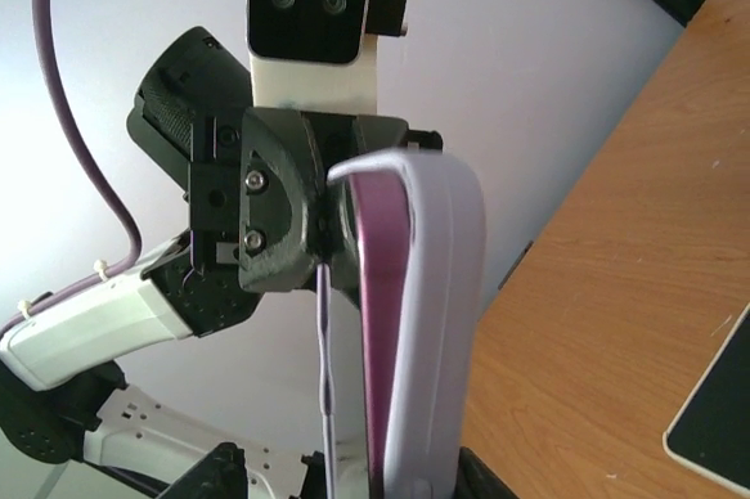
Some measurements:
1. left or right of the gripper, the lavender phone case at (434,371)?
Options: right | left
right
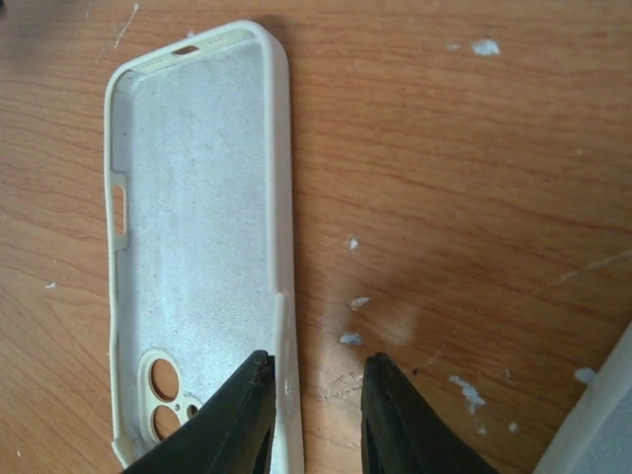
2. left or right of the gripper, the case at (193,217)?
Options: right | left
left
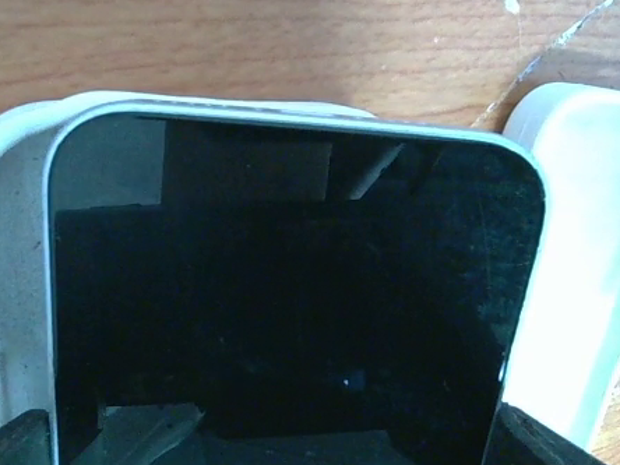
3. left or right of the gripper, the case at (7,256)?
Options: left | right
left
